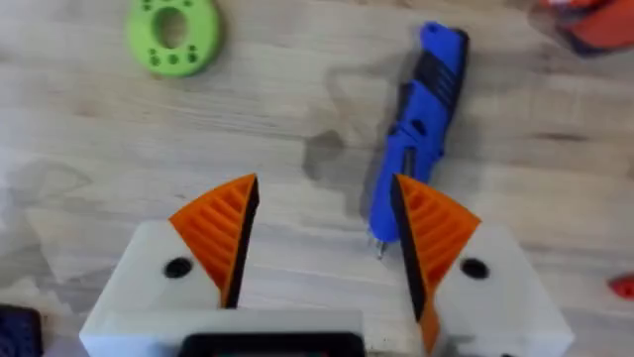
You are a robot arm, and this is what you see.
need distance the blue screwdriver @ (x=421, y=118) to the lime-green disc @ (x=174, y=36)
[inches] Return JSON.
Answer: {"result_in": 10.0}
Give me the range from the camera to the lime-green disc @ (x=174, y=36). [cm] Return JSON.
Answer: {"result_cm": 36.1}
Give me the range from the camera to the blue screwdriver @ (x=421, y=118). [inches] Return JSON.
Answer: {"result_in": 12.5}
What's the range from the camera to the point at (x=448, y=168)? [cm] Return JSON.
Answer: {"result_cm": 36.3}
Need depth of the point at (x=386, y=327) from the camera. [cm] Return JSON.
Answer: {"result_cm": 40.6}
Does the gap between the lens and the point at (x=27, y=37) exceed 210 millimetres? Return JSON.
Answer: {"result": true}
